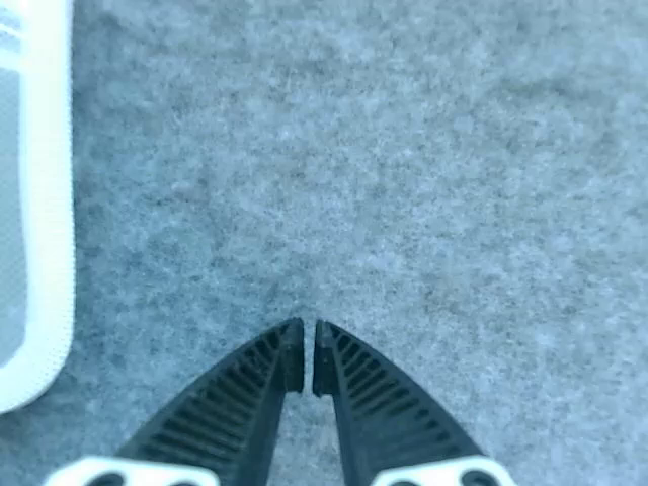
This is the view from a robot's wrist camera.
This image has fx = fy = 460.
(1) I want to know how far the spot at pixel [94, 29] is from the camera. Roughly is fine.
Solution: Roughly 0.15 metres from the viewpoint.
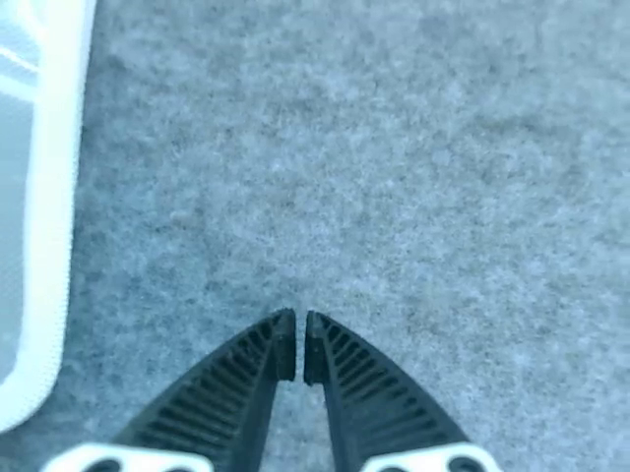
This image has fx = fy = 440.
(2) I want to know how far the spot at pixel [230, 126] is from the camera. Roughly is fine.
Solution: Roughly 0.16 metres from the viewpoint.
